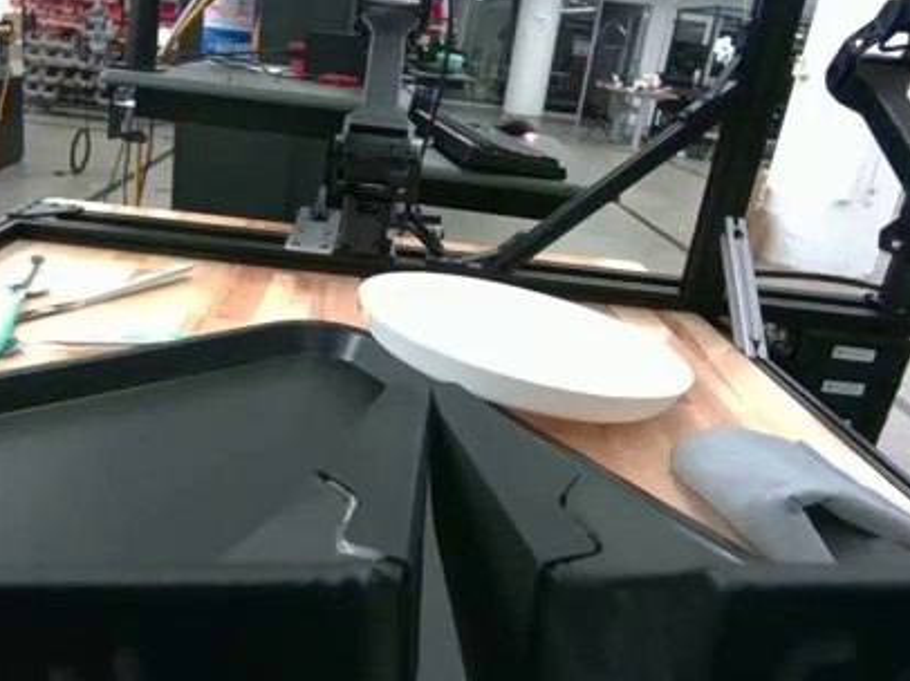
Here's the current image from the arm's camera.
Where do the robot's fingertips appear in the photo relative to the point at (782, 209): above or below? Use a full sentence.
The robot's fingertips appear below the point at (782, 209) in the photo.
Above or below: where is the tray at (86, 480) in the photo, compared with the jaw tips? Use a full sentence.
The tray at (86, 480) appears below the jaw tips in the photo.
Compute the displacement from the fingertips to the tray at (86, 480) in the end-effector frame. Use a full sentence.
To land the fingertips on the tray at (86, 480), translate the gripper 162 mm to the left, 182 mm down and 241 mm forward.
